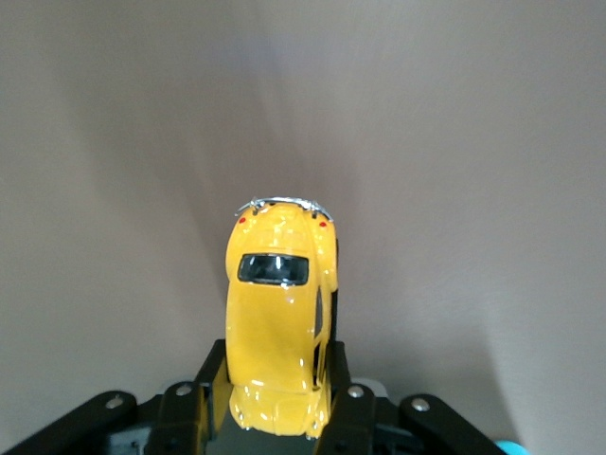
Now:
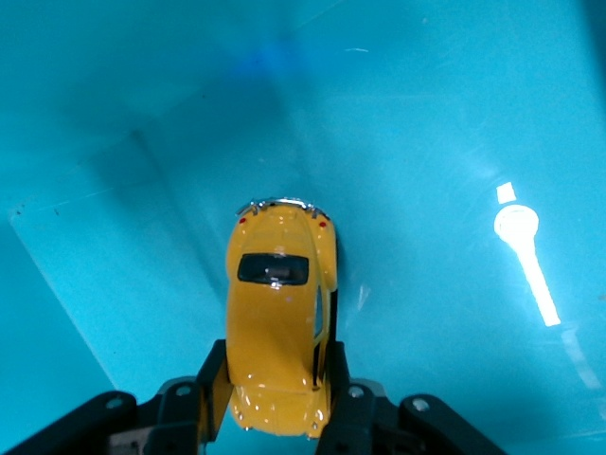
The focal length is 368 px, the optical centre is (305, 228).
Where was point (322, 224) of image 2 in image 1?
moved
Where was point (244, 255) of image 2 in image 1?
moved
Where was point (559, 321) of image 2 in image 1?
out of view
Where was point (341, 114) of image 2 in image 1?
out of view
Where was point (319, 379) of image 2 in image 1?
moved
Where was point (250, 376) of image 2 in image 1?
moved
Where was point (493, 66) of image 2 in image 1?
out of view
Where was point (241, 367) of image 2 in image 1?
moved
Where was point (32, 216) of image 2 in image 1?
out of view
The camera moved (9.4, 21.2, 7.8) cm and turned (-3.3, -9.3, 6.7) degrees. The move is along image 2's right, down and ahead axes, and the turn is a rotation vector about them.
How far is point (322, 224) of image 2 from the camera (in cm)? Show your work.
In image 1: it moved, so can't triangulate
Estimated depth ≈ 14.6 cm
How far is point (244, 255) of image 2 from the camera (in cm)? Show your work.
In image 1: it moved, so can't triangulate
Estimated depth ≈ 13.8 cm
